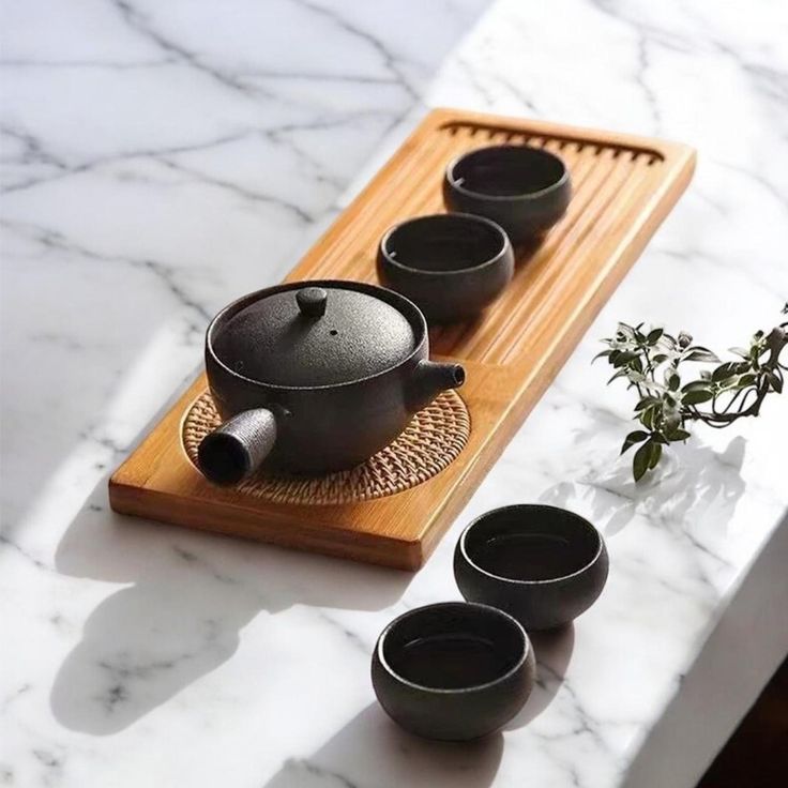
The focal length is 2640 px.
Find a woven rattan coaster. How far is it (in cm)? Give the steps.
Location: (367, 476)
Endpoints: (192, 461), (461, 449)
Apparent span = √((461 − 192)² + (461 − 449)²) = 269 px
Physical span ≈ 13.6 cm
Distance from the camera = focal length × physical span ÷ apparent span = 2640 × 13.6 ÷ 269 = 133.5 cm
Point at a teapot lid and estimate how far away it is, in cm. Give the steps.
Location: (314, 335)
Endpoints: (209, 342), (414, 331)
Apparent span = √((414 − 209)² + (342 − 331)²) = 205 px
Physical span ≈ 10.0 cm
Distance from the camera = focal length × physical span ÷ apparent span = 2640 × 10.0 ÷ 205 = 128.8 cm
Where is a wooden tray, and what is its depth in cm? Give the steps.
Location: (482, 345)
Endpoints: (229, 533), (653, 139)
Apparent span = √((653 − 229)² + (533 − 139)²) = 579 px
Physical span ≈ 32.0 cm
Distance from the camera = focal length × physical span ÷ apparent span = 2640 × 32.0 ÷ 579 = 145.9 cm
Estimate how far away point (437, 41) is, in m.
1.864
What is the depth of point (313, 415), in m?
1.267
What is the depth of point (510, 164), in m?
1.553
